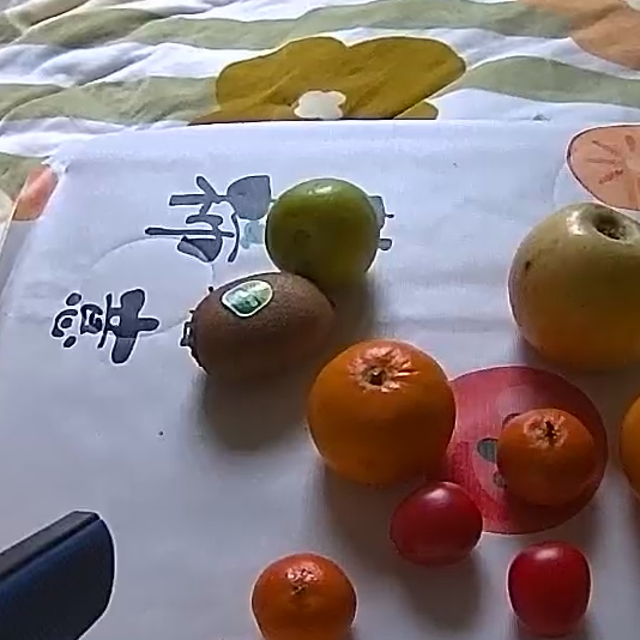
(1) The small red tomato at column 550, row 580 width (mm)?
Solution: 29 millimetres.
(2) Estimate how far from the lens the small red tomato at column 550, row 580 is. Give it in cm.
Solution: 29.6 centimetres.
